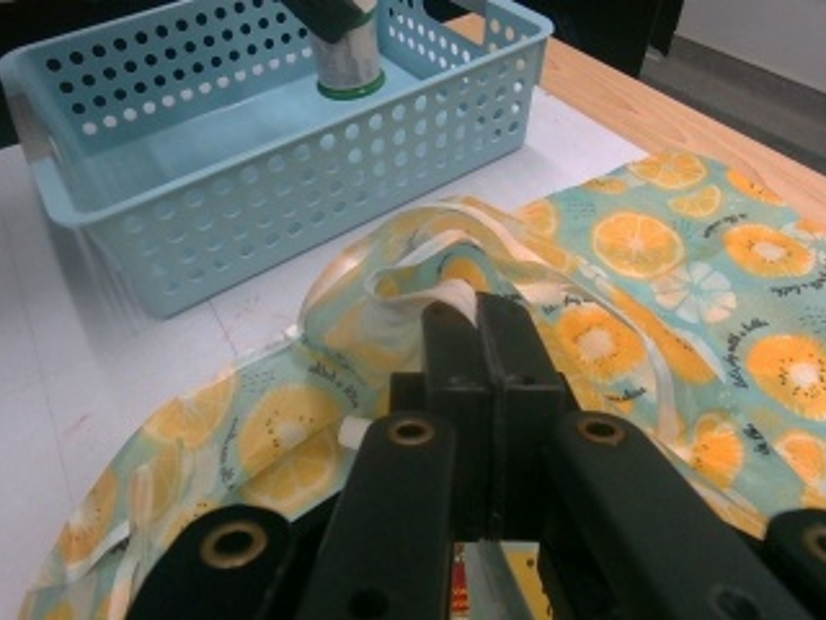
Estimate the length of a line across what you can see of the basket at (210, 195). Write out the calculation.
Physical size ≈ 28.8 cm
Opposite edges: (42, 200), (554, 29)
Apparent size = √((554 - 42)² + (200 - 29)²) = 540 px
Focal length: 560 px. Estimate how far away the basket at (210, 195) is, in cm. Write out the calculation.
Depth = focal length × physical size / apparent size = 560 × 28.8 / 540 = 29.9 cm
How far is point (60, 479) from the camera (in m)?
0.256
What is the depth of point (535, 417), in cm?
8.1
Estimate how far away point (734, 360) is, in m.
0.269
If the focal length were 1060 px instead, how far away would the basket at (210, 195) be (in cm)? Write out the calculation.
Depth = focal length × physical size / apparent size = 1060 × 28.8 / 540 = 56.5 cm
